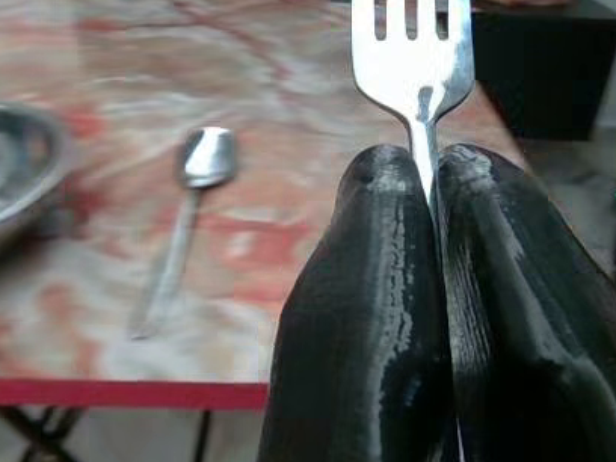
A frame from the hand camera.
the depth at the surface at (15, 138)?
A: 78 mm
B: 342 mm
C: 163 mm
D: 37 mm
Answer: B
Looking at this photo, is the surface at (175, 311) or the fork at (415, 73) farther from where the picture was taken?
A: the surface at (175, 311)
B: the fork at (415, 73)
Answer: A
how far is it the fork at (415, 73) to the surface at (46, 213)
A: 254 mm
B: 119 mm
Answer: A
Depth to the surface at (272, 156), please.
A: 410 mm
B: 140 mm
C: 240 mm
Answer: A
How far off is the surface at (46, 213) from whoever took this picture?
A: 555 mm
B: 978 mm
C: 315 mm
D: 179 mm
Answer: C
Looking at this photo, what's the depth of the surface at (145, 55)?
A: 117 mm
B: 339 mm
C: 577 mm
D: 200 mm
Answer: C
